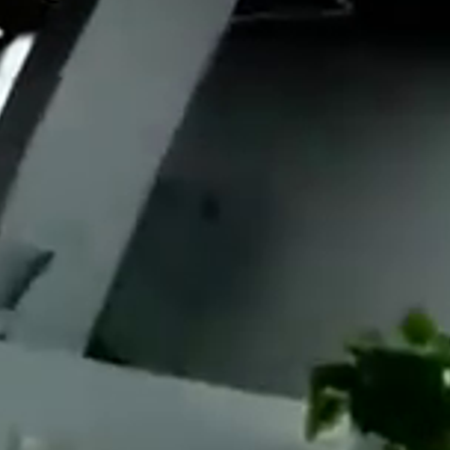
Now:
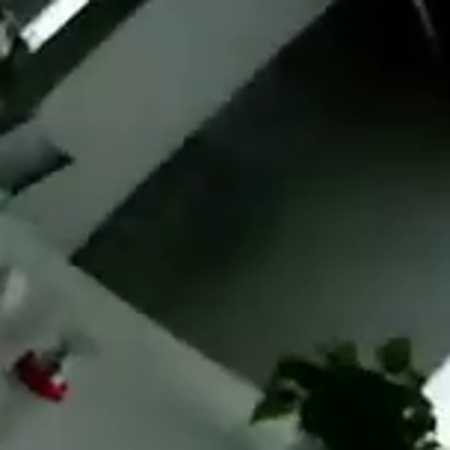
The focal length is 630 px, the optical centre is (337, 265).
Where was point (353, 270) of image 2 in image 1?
[354, 248]
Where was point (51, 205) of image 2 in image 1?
[51, 306]
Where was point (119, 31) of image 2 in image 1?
[50, 105]
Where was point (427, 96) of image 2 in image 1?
[361, 57]
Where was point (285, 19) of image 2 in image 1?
[199, 38]
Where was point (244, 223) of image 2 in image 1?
[236, 243]
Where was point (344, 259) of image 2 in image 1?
[342, 240]
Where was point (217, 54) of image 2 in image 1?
[149, 97]
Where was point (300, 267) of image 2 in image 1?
[304, 264]
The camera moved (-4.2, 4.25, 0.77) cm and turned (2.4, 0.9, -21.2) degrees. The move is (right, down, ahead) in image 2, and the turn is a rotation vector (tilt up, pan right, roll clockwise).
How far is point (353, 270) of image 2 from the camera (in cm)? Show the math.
Same point in image 1: (354, 248)
Lens distortion: small
Without the rotation = (354, 248) rotated by (-2.4, -0.9, 21.2) degrees = (344, 279)
Disparity in x = 344 - 353 = -9 px, too small to triangulate
Depth ≈ 305.4 cm
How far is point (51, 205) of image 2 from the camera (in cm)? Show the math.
Same point in image 1: (51, 306)
Lens distortion: too large to triangulate
Depth ≈ 283.8 cm
